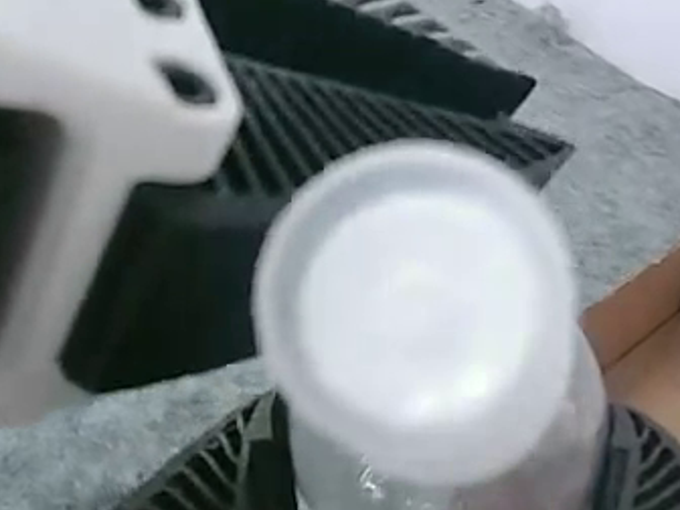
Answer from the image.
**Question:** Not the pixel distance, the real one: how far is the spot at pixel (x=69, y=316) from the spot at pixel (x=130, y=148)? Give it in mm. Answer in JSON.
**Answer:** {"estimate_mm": 18}

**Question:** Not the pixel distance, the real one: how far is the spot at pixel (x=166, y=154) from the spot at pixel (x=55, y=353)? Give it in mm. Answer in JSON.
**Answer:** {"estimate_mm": 23}

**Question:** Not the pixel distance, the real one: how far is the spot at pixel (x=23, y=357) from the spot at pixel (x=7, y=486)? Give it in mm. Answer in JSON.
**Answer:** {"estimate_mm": 171}

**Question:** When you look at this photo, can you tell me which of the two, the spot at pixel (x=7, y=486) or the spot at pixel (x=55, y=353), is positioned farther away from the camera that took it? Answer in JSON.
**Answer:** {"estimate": "spot at pixel (x=7, y=486)"}

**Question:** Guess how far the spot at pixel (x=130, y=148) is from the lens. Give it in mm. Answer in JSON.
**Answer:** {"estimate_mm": 76}

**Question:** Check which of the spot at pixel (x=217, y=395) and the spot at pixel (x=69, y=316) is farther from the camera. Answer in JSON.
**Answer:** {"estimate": "spot at pixel (x=217, y=395)"}

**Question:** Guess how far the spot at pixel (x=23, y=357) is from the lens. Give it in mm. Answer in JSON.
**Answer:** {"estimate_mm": 86}

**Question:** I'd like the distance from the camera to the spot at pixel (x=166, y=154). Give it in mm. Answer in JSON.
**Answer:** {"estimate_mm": 77}

